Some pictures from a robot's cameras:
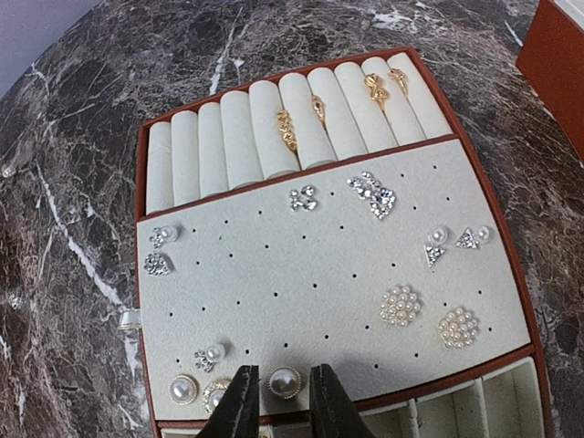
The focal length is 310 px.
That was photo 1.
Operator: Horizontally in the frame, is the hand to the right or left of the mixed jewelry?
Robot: left
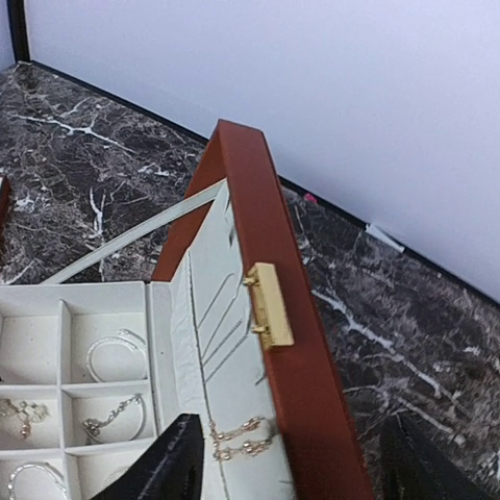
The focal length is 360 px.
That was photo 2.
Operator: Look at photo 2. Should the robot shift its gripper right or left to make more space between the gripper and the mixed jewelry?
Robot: right
